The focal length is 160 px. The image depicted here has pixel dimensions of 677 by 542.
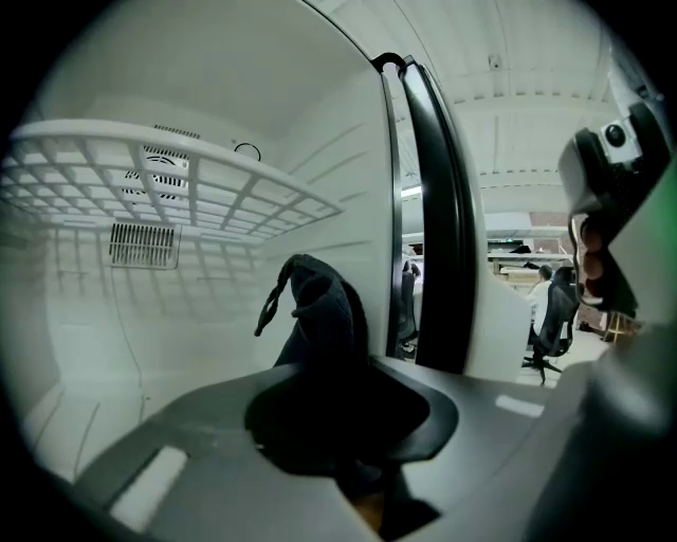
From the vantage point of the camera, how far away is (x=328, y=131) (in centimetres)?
14.8

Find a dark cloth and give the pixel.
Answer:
(316, 319)

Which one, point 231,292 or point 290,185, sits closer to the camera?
point 290,185

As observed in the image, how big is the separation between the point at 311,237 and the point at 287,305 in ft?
0.281

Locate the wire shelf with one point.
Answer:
(158, 181)

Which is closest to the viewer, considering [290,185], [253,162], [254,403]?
[254,403]

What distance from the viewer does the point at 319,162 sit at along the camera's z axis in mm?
154

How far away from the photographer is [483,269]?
0.100m

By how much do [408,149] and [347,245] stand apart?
2698mm

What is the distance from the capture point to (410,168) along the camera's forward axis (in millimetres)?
2243

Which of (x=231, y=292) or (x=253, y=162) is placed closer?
(x=253, y=162)

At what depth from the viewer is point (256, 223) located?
159 mm

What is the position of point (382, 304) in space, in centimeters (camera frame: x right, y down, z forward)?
(2.5, 1.9, 10.5)

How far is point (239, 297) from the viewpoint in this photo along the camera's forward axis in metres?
0.210

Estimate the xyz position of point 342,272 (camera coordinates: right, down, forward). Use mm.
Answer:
(-2, -3, 126)

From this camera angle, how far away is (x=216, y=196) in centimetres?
9.4

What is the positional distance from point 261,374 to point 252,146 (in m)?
0.318

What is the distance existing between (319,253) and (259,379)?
10.9 cm

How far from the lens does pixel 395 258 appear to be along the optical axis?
0.108 m
